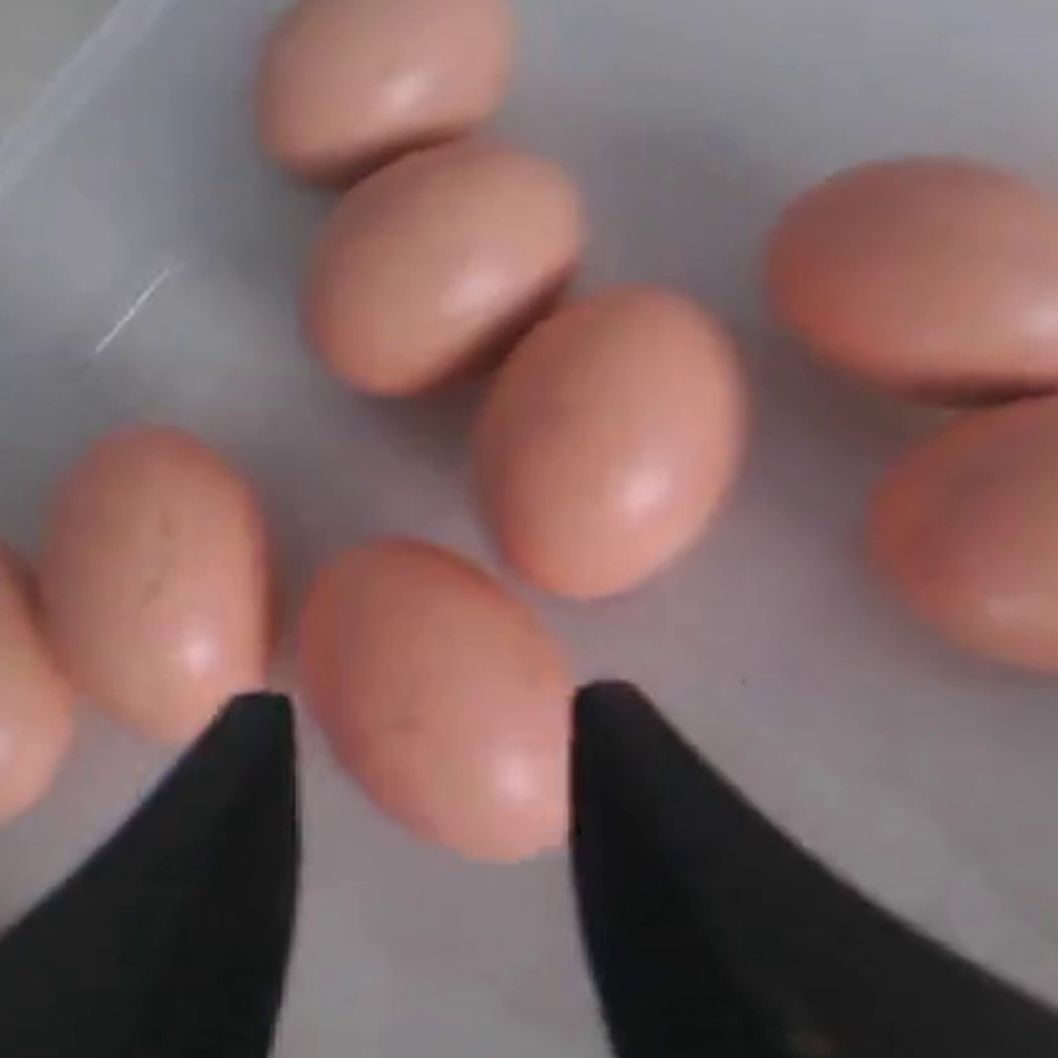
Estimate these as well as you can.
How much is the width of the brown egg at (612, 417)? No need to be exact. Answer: About 5 centimetres.
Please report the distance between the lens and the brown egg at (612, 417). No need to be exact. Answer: The depth is 20 centimetres.
